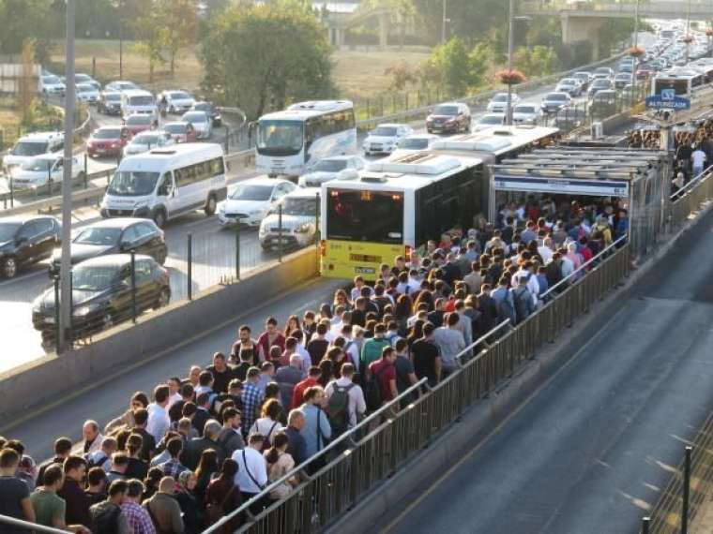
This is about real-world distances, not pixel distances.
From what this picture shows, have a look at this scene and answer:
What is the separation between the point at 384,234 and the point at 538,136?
37.6 feet

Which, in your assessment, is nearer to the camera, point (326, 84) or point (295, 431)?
point (295, 431)

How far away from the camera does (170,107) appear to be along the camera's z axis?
254ft

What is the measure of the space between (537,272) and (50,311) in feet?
26.7

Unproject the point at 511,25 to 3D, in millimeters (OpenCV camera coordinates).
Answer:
(5499, -8556, 49188)

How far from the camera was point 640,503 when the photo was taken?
1614 cm

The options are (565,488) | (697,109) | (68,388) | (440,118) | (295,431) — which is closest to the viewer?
(295,431)

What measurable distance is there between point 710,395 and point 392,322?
587 cm

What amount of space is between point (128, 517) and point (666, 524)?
6.02m

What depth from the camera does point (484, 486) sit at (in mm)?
16781

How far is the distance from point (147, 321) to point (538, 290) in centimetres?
666

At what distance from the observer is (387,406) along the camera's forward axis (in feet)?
51.7

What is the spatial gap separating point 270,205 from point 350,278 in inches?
344

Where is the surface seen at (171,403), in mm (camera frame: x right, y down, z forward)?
(-1975, 1455, 14805)

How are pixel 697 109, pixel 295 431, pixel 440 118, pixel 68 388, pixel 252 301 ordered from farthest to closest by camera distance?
pixel 440 118, pixel 697 109, pixel 252 301, pixel 68 388, pixel 295 431

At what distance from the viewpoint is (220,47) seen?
7256 centimetres

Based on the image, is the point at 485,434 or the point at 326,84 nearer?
the point at 485,434

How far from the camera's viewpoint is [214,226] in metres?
37.8

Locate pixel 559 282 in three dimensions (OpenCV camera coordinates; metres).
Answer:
(3.35, 0.26, 22.91)

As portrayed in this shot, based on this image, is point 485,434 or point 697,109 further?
point 697,109

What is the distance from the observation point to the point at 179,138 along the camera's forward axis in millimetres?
59031

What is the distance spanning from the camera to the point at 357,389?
15477 millimetres

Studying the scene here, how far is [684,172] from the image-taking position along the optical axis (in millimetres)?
38750
